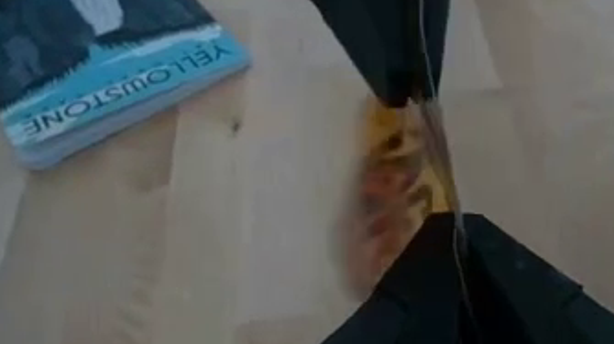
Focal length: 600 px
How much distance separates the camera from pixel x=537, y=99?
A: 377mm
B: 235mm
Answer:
A
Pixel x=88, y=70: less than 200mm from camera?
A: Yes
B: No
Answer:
B
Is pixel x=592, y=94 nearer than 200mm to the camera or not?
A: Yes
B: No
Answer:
B
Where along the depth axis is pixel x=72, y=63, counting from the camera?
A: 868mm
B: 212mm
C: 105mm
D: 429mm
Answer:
D
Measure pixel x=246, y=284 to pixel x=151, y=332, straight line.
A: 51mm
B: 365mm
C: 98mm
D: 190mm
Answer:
A
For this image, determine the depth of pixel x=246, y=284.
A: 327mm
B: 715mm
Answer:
A
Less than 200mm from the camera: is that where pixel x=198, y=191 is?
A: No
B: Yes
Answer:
A
